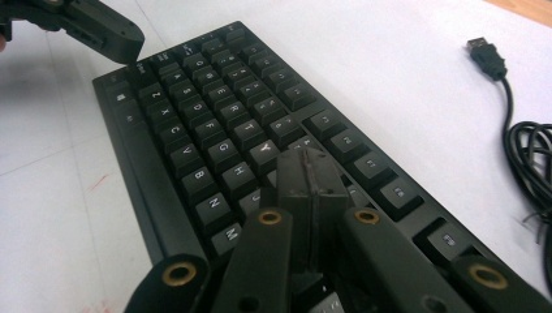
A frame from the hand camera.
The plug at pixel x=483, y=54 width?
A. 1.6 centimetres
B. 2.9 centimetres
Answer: A. 1.6 centimetres
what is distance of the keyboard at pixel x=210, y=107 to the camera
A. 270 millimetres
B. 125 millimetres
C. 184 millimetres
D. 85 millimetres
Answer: C. 184 millimetres
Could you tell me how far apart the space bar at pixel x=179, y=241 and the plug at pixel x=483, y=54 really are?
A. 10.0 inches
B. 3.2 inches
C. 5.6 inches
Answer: A. 10.0 inches
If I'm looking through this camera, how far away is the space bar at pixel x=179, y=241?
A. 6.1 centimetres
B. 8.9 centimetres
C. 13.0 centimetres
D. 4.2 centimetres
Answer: C. 13.0 centimetres
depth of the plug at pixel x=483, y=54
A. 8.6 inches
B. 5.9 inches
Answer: A. 8.6 inches
